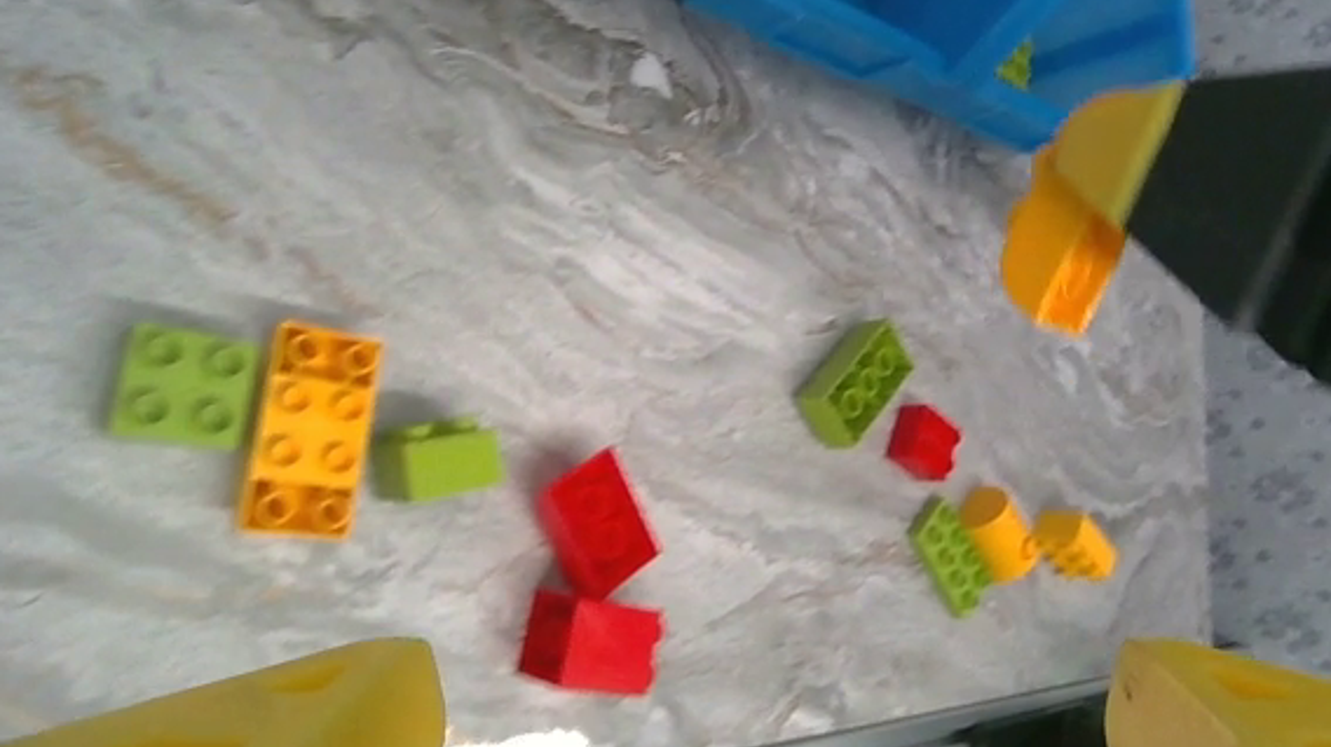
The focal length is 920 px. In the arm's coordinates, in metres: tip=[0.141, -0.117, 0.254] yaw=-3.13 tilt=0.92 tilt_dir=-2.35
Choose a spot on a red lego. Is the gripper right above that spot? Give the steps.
Red lego: at (591, 516)
Going straight down, the gripper lands at: (214, 548)
Gap right in the picture ≈ 0.121 m
Gap up in the picture ≈ 0.008 m
Picture right, in the arm's axes = (cos(yaw), sin(yaw)) = (cos(-3.13), sin(-3.13)) = (-1.000, -0.012)
Picture up, in the arm's axes = (-sin(yaw), cos(yaw)) = (0.012, -1.000)
Move = gap right × picture right + gap up × picture up = 0.121 × (-1.000, -0.012) + 0.008 × (0.012, -1.000) = (-0.121, -0.009) m
Target = tip + move = (0.141, -0.117) + (-0.121, -0.009) = (0.020, -0.126) m
Length of the move = √((-0.121)² + (-0.009)²) = 0.121 m
Lined up (within 0.02 m)? 0.121 ≥ 0.02, so no
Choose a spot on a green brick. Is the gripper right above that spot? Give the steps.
Green brick: at (183, 389)
Going straight down, the gripper lands at: (214, 548)
Gap right in the picture ≈ -0.015 m
Gap up in the picture ≈ 0.045 m
Picture right, in the arm's axes = (cos(yaw), sin(yaw)) = (cos(-3.13), sin(-3.13)) = (-1.000, -0.012)
Picture up, in the arm's axes = (-sin(yaw), cos(yaw)) = (0.012, -1.000)
Move = gap right × picture right + gap up × picture up = -0.015 × (-1.000, -0.012) + 0.045 × (0.012, -1.000) = (0.016, -0.045) m
Target = tip + move = (0.141, -0.117) + (0.016, -0.045) = (0.157, -0.162) m
Length of the move = √(0.016² + (-0.045)²) = 0.048 m
Lined up (within 0.02 m)? 0.048 ≥ 0.02, so no
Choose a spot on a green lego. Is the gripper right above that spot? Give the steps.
Green lego: at (868, 366)
Going straight down, the gripper lands at: (214, 548)
Gap right in the picture ≈ 0.276 m
Gap up in the picture ≈ 0.077 m
Picture right, in the arm's axes = (cos(yaw), sin(yaw)) = (cos(-3.13), sin(-3.13)) = (-1.000, -0.012)
Picture up, in the arm's axes = (-sin(yaw), cos(yaw)) = (0.012, -1.000)
Move = gap right × picture right + gap up × picture up = 0.276 × (-1.000, -0.012) + 0.077 × (0.012, -1.000) = (-0.275, -0.080) m
Target = tip + move = (0.141, -0.117) + (-0.275, -0.080) = (-0.134, -0.197) m
Length of the move = √((-0.275)² + (-0.080)²) = 0.286 m
Lined up (within 0.02 m)? 0.286 ≥ 0.02, so no
